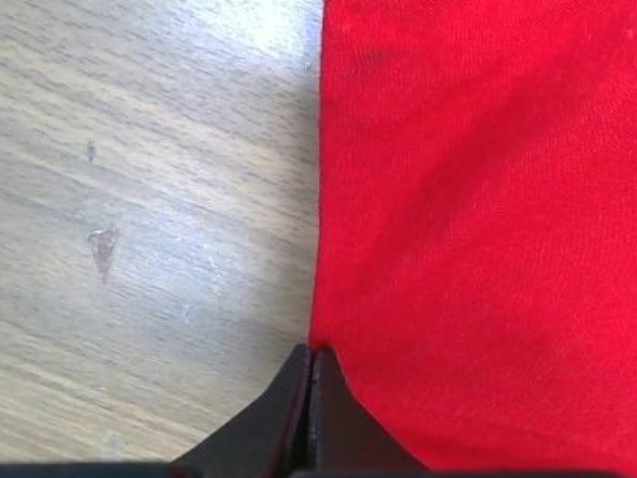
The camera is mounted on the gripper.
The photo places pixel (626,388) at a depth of 15.6 centimeters.
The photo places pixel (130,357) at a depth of 16.6 centimeters.
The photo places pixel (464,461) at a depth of 16.0 centimeters.
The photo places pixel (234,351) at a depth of 16.4 centimeters.
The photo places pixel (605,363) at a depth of 15.4 centimeters.
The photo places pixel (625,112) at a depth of 14.1 centimeters.
